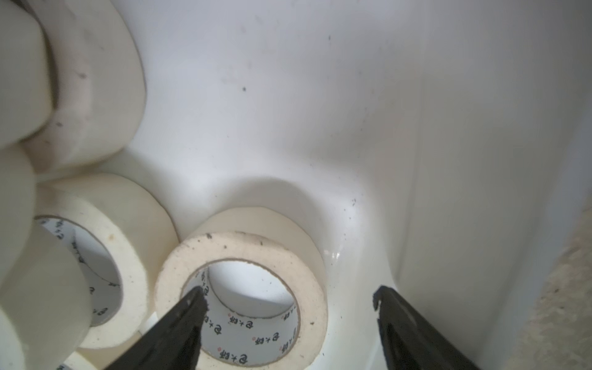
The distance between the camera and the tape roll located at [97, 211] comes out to 13 centimetres.
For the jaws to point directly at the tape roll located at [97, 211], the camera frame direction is up.
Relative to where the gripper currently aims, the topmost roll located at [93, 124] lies 11 centimetres to the left and 6 centimetres up.
